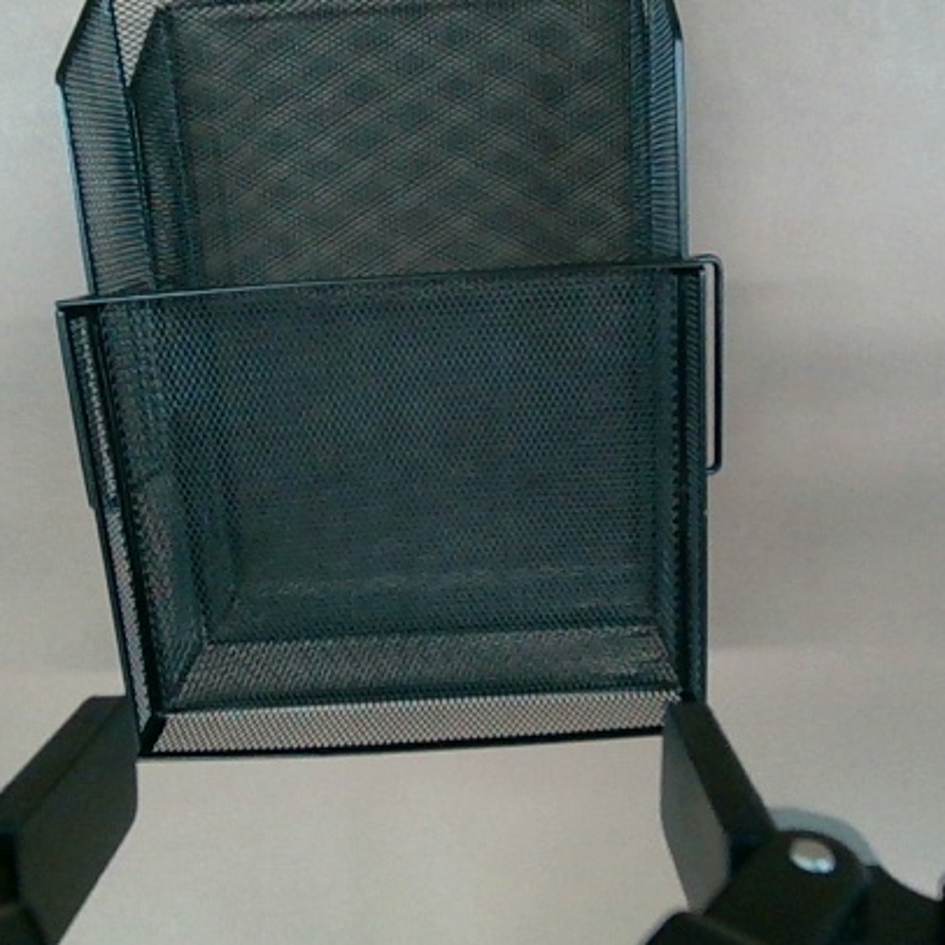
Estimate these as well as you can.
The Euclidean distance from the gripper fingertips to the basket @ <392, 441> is 345mm.
